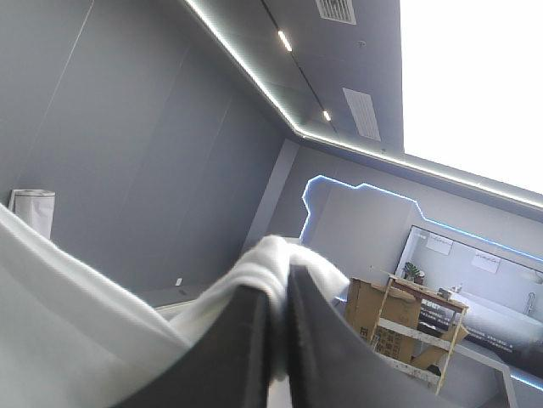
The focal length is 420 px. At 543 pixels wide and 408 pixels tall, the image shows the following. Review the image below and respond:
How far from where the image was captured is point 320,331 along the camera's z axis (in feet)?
0.27

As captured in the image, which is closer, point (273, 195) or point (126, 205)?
point (126, 205)

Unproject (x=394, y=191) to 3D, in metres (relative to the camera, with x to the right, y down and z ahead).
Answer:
(2.103, 0.128, 7.159)

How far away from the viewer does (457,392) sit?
5162 millimetres

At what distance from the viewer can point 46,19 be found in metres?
2.65

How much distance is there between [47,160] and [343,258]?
5.00 m

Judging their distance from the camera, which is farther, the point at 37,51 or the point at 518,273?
the point at 518,273

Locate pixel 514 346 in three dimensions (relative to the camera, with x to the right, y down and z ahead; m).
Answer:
(3.379, 2.245, 5.862)

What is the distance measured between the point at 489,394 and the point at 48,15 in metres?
5.85

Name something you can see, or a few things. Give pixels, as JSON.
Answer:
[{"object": "T-shirt", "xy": [273, 256]}]

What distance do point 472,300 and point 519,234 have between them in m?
1.26

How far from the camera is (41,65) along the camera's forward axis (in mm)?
2734

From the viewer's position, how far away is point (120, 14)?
124.84 inches

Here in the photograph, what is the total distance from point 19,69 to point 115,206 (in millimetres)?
1647

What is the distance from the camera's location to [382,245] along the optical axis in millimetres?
6862

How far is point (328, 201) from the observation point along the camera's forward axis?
7.42 metres

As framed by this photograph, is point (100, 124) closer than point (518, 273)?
Yes

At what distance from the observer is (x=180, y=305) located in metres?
5.34
